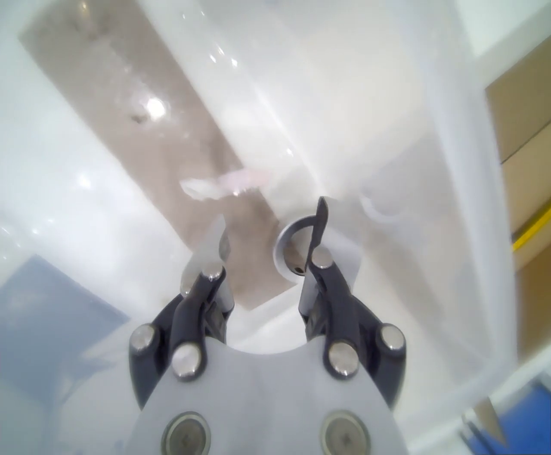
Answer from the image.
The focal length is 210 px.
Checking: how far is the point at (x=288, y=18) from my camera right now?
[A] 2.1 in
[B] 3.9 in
B
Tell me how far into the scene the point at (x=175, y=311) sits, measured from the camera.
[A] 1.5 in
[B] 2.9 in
B
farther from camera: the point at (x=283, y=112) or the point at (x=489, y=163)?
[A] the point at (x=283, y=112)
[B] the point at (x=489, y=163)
B
